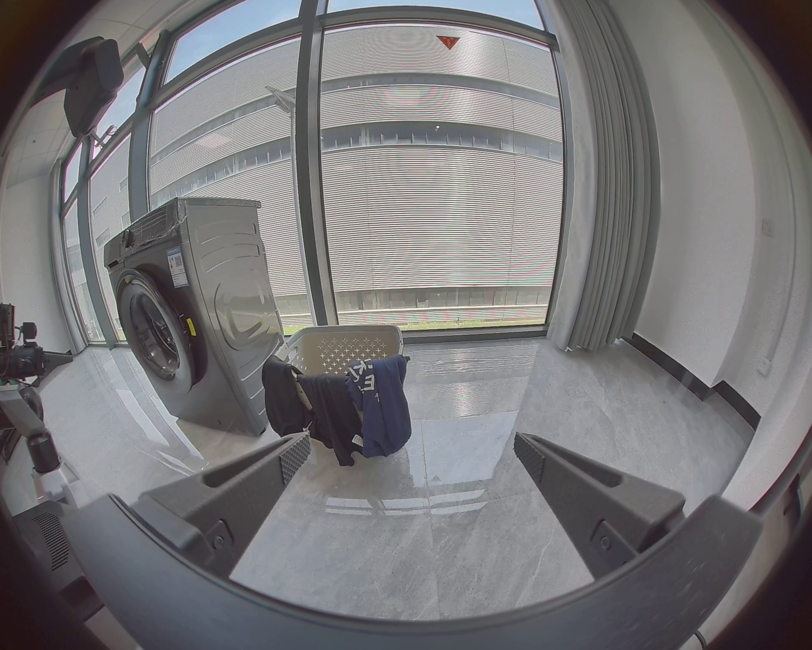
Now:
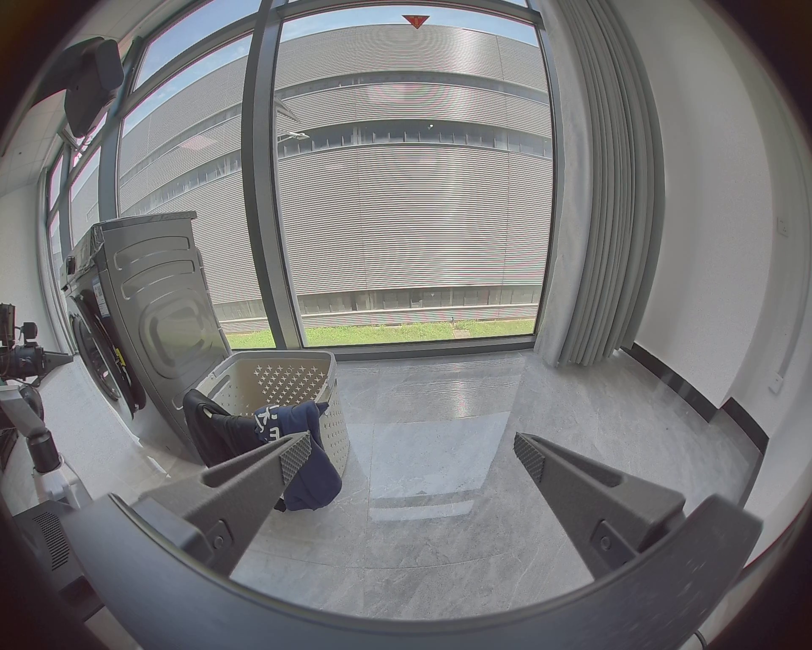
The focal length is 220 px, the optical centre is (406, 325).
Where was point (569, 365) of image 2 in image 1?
[577, 350]
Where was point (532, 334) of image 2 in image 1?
[544, 324]
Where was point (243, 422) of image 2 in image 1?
[332, 377]
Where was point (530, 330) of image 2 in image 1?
[541, 321]
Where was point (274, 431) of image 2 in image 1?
[370, 378]
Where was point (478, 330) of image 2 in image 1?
[497, 320]
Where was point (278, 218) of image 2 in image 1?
[324, 215]
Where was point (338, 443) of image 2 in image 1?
hidden
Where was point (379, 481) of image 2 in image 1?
[431, 437]
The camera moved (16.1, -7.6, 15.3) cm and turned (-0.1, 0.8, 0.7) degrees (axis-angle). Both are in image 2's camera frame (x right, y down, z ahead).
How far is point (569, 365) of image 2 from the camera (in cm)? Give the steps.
Same point in image 1: (577, 350)
Lens distortion: too large to triangulate
Depth by eye ≈ 103.0 cm
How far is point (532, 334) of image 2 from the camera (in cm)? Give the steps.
Same point in image 1: (544, 324)
Lens distortion: too large to triangulate
Depth by eye ≈ 128.7 cm
